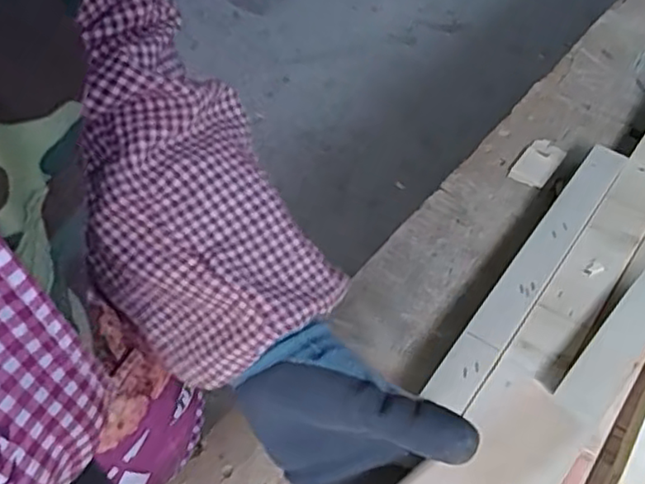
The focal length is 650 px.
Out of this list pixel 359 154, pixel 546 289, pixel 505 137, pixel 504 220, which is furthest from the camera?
pixel 359 154

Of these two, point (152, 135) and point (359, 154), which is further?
point (359, 154)

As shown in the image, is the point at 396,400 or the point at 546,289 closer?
the point at 396,400

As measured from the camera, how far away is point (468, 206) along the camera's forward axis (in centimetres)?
64.9

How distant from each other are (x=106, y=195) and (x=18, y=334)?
10.5 centimetres

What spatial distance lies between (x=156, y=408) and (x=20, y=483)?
0.164 metres

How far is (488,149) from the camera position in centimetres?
69.2

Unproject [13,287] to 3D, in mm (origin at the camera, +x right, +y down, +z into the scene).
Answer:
(-93, 14, 213)

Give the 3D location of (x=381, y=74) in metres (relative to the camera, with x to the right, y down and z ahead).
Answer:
(0.165, -0.443, 1.720)

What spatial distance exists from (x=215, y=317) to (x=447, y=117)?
1.316 m

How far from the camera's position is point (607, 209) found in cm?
59.2

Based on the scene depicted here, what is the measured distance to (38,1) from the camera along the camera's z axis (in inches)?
8.11

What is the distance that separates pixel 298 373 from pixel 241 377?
37 mm

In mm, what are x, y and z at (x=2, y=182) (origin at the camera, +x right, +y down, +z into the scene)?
(-93, -17, 206)

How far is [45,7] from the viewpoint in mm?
209

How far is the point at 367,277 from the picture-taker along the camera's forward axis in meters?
0.614

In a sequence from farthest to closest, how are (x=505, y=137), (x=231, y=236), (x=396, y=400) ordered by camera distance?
(x=505, y=137) → (x=231, y=236) → (x=396, y=400)

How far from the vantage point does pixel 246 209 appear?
329 mm

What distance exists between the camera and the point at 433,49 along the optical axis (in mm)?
1712

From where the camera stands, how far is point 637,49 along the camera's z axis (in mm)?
775

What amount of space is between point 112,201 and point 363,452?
0.574 ft

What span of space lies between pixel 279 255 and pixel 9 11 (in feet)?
0.541

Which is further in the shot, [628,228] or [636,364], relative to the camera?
[628,228]
